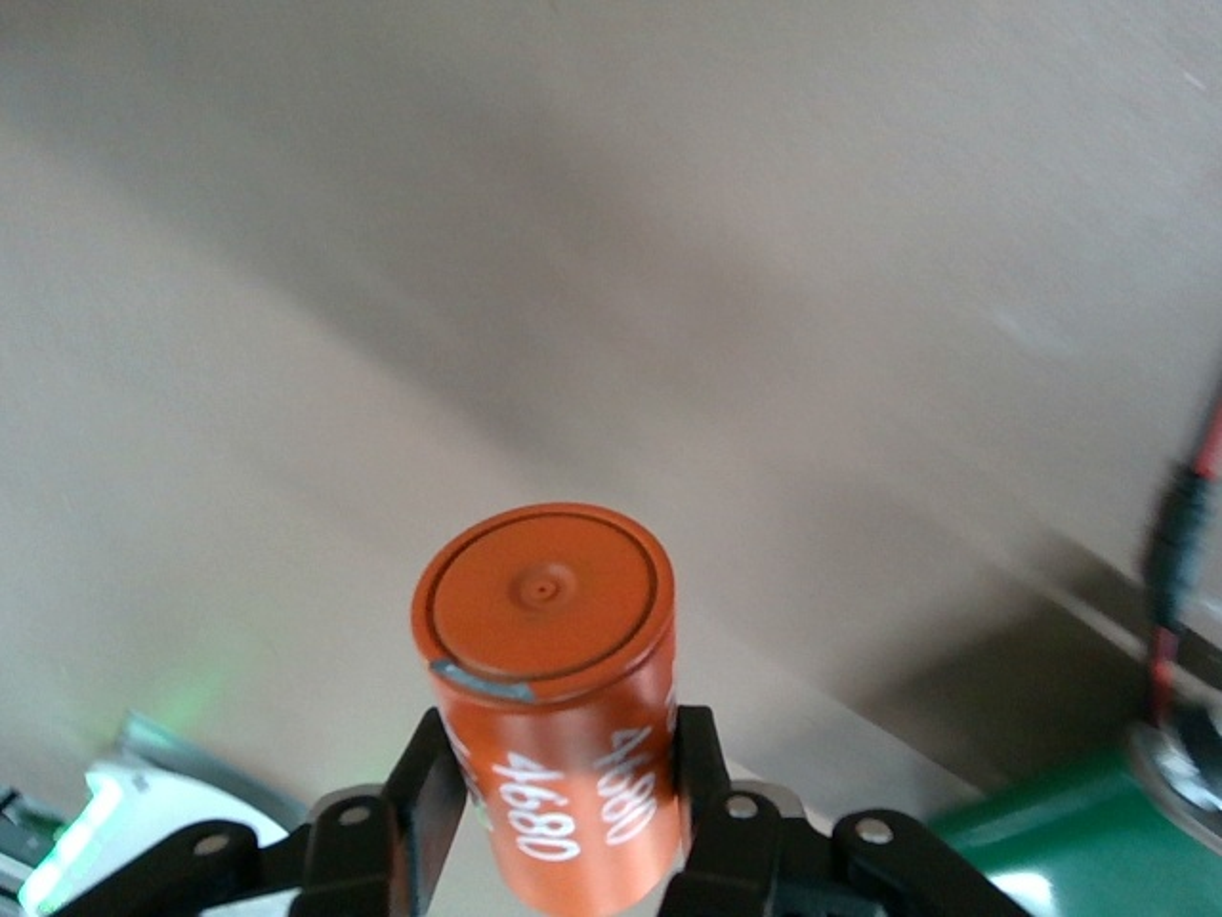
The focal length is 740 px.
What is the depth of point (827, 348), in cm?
21.5
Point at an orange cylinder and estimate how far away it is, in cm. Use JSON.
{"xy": [545, 606], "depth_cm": 11.9}
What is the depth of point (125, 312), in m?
0.272
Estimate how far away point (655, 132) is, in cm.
19.1
